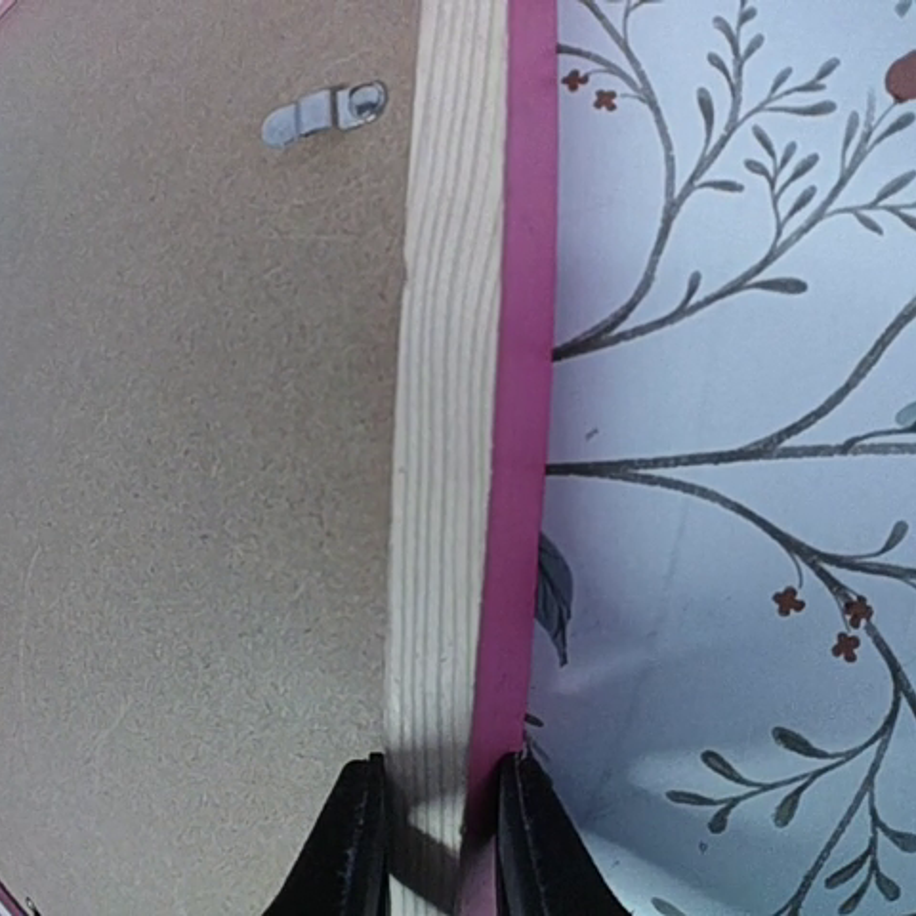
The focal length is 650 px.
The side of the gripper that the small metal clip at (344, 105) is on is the left.
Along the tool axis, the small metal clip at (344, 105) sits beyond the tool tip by 2.3 inches.
